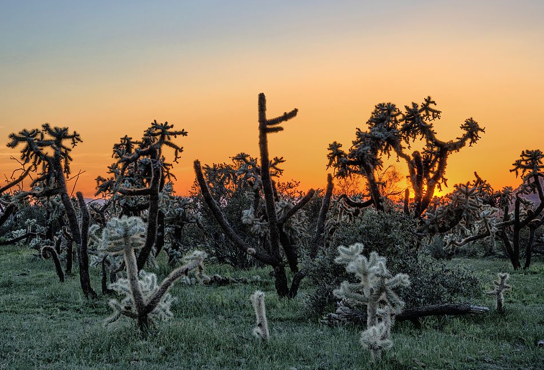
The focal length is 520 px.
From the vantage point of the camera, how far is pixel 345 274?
12.5 meters

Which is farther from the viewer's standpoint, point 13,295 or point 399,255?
point 13,295

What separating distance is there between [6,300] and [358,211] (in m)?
11.7

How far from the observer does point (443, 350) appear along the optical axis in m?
8.82

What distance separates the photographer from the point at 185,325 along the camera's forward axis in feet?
33.7

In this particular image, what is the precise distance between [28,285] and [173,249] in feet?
19.9

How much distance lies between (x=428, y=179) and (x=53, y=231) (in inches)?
619

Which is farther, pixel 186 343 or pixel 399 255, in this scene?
pixel 399 255

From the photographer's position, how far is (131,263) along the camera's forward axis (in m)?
9.03

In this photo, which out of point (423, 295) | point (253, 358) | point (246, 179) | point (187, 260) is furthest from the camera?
point (187, 260)

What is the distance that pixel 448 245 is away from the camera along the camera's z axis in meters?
18.8

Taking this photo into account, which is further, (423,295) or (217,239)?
(217,239)

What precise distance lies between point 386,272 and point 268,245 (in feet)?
35.9

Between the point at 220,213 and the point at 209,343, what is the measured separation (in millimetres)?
5585

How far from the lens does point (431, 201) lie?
1698cm

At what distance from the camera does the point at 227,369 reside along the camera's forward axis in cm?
774

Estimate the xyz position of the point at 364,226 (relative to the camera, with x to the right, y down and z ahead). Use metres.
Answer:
(2.29, 1.02, 12.81)

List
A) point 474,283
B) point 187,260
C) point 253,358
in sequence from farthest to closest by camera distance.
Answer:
point 187,260
point 474,283
point 253,358

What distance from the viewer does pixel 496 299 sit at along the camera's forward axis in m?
12.5

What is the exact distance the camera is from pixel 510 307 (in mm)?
13004

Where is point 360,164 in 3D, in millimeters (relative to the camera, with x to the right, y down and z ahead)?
(2902, -663, 17084)

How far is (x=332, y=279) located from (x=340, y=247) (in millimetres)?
4291

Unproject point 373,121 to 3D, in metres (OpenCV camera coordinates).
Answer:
(3.46, -2.17, 17.75)
